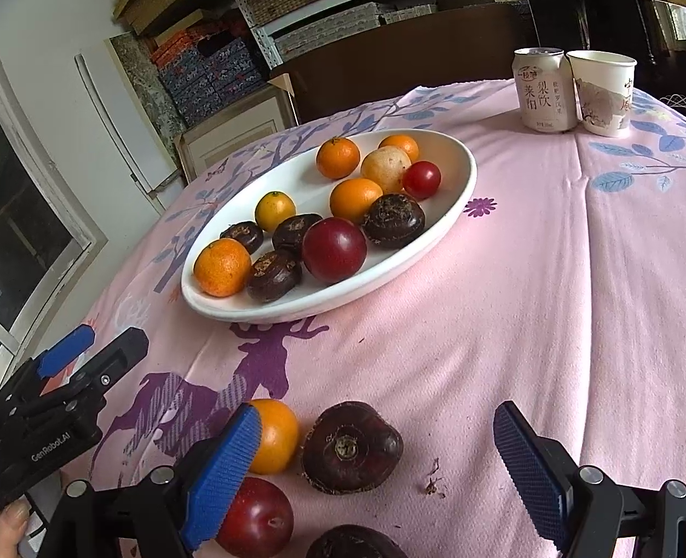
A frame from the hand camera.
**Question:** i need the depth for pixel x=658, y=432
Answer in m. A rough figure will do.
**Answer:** 0.08

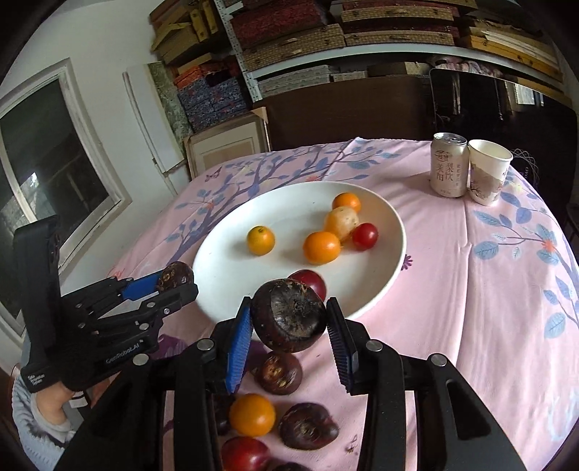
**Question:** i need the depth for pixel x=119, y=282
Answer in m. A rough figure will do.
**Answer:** 0.17

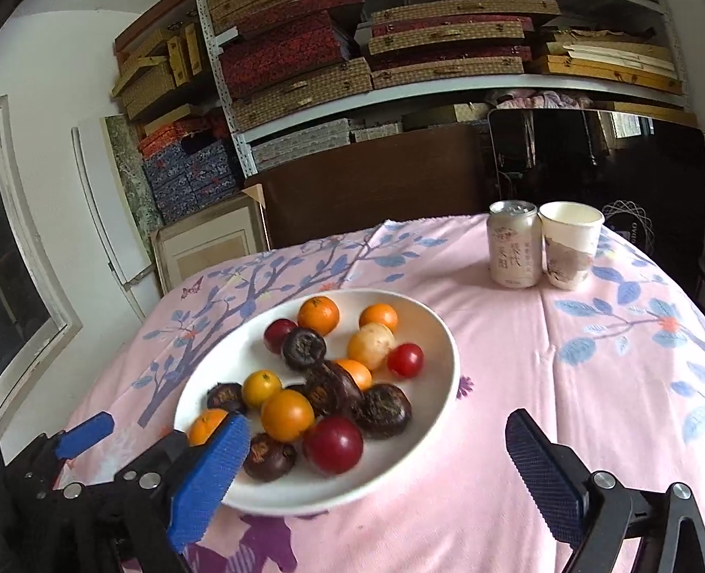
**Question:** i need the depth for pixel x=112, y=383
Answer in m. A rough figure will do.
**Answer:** 0.38

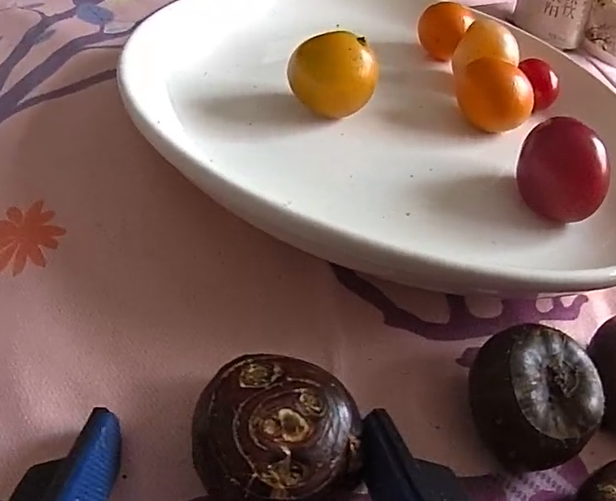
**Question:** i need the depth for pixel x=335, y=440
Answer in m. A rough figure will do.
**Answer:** 0.10

